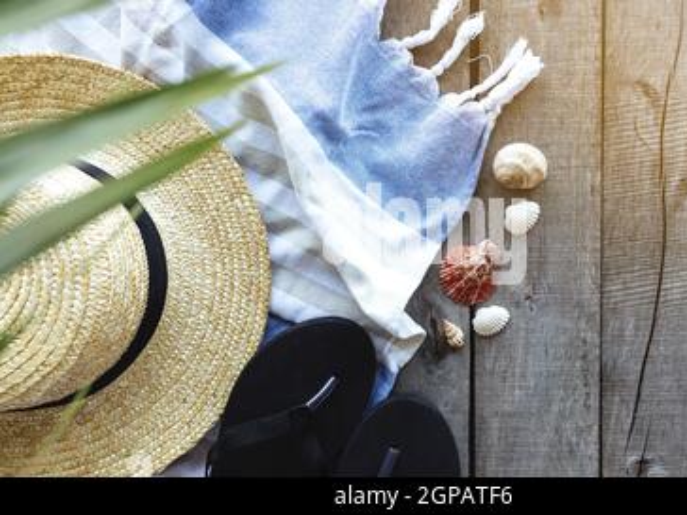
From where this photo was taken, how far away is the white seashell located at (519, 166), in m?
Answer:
Roughly 1.327 meters.
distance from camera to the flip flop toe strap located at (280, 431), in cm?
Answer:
Roughly 131.3 centimeters.
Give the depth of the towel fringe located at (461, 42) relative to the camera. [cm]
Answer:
Roughly 134.0 centimeters.
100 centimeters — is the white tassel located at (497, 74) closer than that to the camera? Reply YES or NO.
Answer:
NO.
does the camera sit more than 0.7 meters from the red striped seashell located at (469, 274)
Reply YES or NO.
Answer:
YES.
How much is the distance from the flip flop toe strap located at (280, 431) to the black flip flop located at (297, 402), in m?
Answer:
Roughly 0.030 meters.
